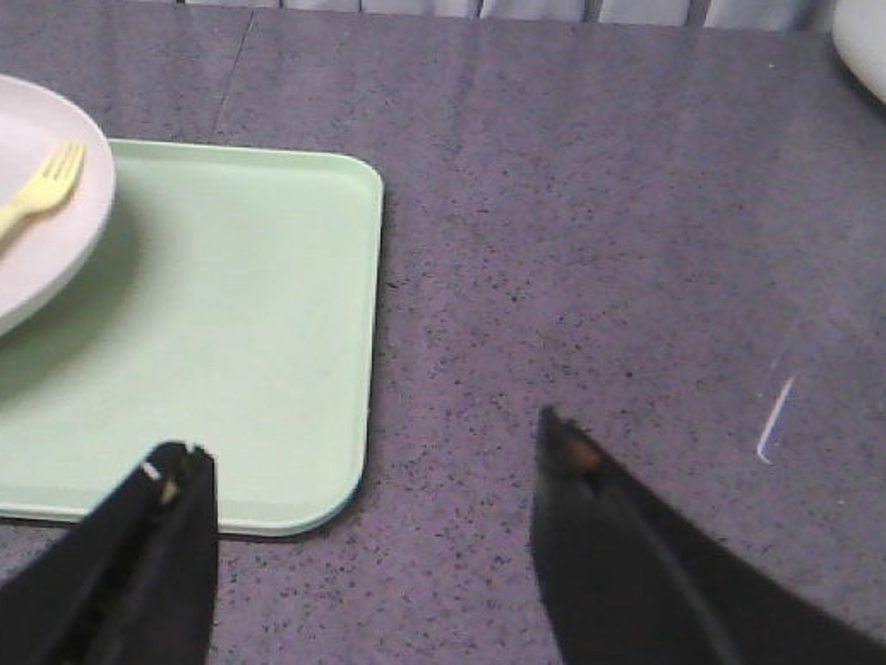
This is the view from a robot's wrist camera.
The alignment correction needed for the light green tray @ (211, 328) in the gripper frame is 7.5 cm left and 10.4 cm down.
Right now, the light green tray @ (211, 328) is 30.7 cm from the gripper tips.
